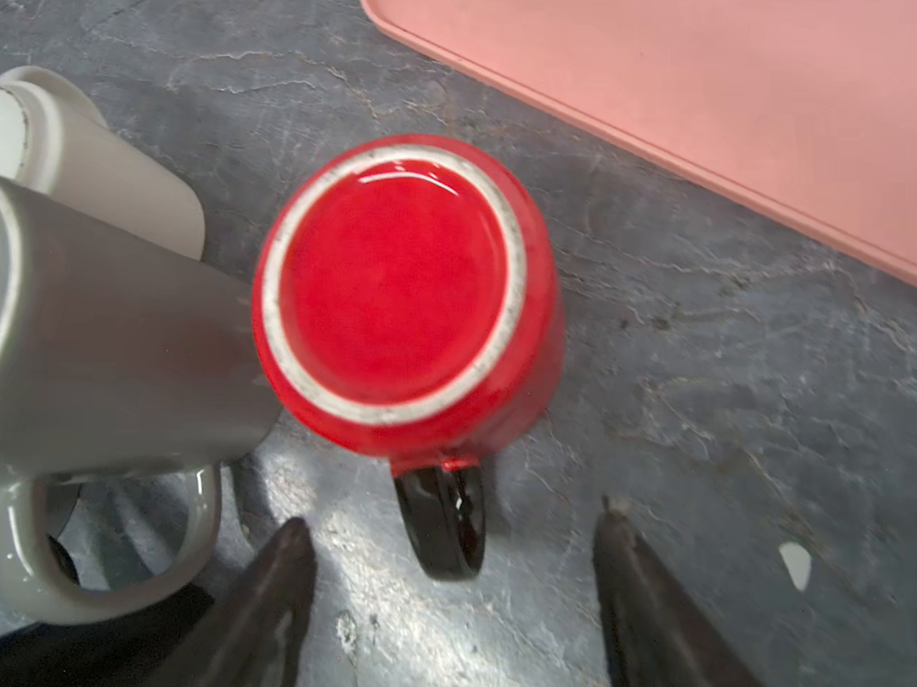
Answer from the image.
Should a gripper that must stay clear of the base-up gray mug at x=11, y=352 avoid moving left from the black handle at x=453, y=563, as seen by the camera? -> yes
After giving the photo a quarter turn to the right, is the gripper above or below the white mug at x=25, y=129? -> below
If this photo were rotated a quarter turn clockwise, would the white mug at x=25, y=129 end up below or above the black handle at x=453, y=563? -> above
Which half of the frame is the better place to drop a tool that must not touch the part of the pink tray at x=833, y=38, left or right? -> left
